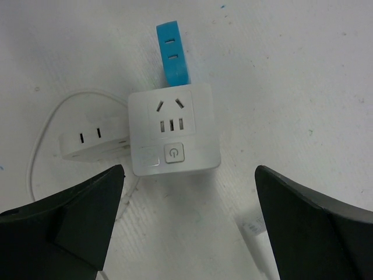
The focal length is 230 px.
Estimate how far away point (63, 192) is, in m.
0.10
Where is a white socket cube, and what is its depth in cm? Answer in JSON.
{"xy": [173, 129], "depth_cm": 15.2}
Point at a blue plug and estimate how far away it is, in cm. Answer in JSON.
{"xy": [173, 52], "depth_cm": 16.2}
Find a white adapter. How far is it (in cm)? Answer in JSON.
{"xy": [93, 140], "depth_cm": 15.8}
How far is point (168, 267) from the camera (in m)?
0.23
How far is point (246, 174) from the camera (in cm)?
23.3
